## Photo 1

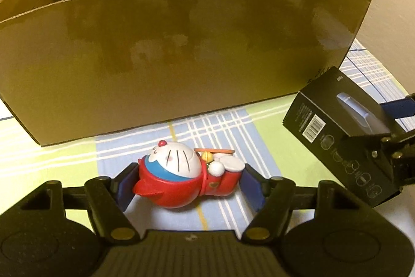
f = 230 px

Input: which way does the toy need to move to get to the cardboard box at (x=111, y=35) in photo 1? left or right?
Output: left
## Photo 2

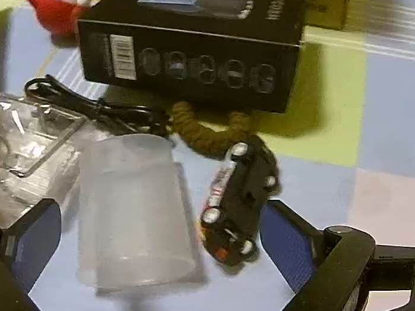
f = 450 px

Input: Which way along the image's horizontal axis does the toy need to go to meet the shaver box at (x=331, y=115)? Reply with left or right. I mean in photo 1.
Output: right
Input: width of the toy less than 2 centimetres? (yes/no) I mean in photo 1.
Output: No.
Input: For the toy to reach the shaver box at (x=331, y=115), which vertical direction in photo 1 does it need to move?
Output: up
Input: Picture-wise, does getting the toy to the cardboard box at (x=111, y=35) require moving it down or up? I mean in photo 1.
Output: up
